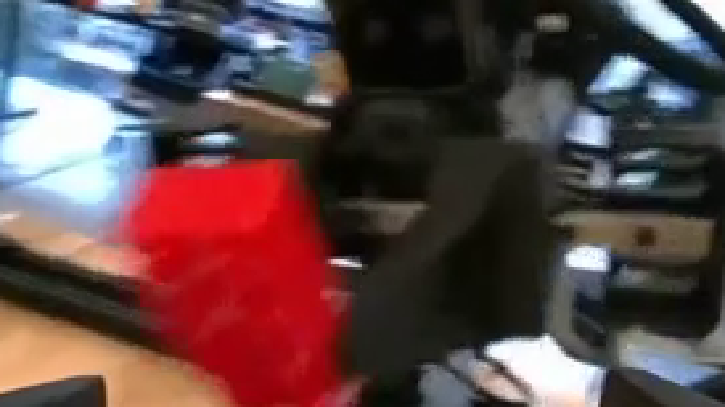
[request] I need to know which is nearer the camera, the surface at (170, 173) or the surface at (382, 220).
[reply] the surface at (170, 173)
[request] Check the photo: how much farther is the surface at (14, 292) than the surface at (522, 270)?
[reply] around 15.7 inches
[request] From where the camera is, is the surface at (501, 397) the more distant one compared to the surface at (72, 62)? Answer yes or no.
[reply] no
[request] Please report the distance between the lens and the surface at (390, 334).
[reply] around 8.0 inches
